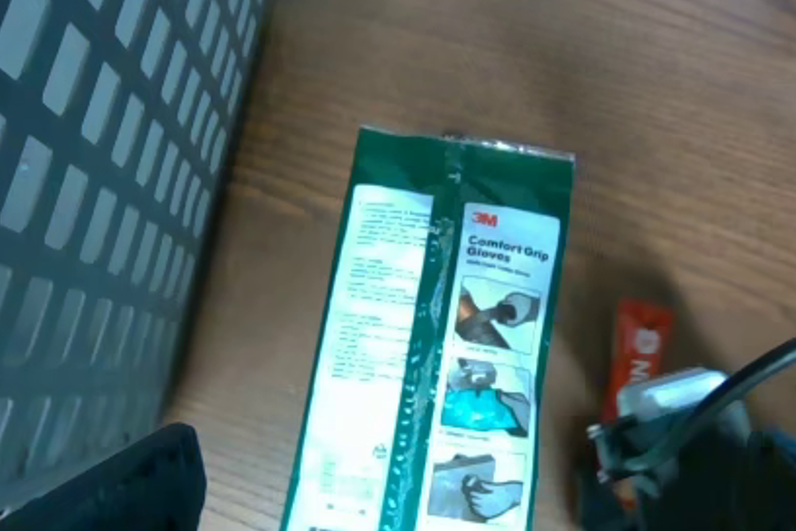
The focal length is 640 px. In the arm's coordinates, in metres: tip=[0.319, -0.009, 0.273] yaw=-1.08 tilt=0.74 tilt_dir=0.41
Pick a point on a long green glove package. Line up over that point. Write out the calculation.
Long green glove package: pixel (410, 496)
Where the gripper would land: (424, 427)
Error right in the picture ≈ -0.007 m
Error up in the picture ≈ -0.036 m
Picture right, in the arm's axes = (cos(yaw), sin(yaw)) = (cos(-1.08), sin(-1.08)) = (0.471, -0.882)
Picture up, in the arm's axes = (-sin(yaw), cos(yaw)) = (0.882, 0.471)
Move = error right * picture right + error up * picture up = -0.007 * (0.471, -0.882) + (-0.036) * (0.882, 0.471) = (-0.035, -0.011) m
Goal = tip + move = (0.319, -0.009) + (-0.035, -0.011) = (0.284, -0.020) m
Length of the move = sqrt((-0.035)^2 + (-0.011)^2) = 0.037 m
Lined up already (within 0.02 m)? 0.037 >= 0.02, so no
